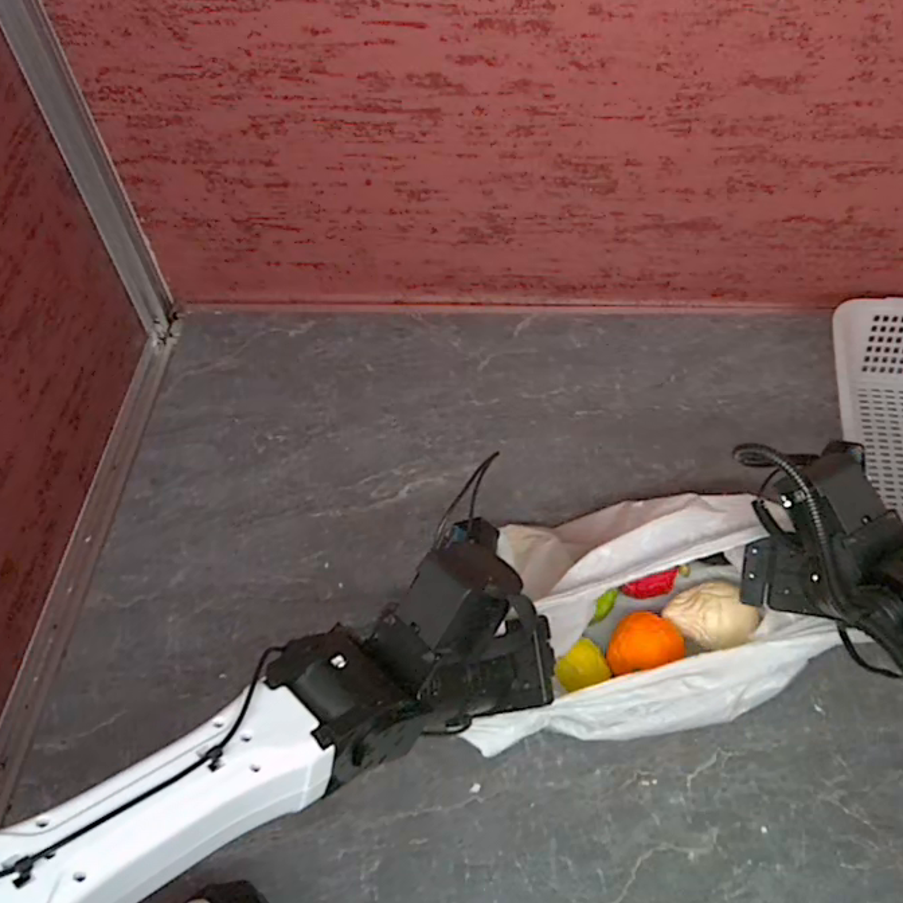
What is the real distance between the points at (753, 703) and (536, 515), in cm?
30.5
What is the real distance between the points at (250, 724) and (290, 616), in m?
0.455
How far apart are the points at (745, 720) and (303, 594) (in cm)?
45.0
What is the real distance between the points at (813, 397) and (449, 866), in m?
0.650
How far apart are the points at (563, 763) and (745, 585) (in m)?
0.236
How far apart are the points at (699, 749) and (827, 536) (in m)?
0.313
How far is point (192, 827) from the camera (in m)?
0.485
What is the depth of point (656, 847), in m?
0.832
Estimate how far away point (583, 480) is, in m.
1.087
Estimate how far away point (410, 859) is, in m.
0.825
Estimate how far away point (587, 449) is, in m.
1.107
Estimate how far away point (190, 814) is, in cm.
48.2
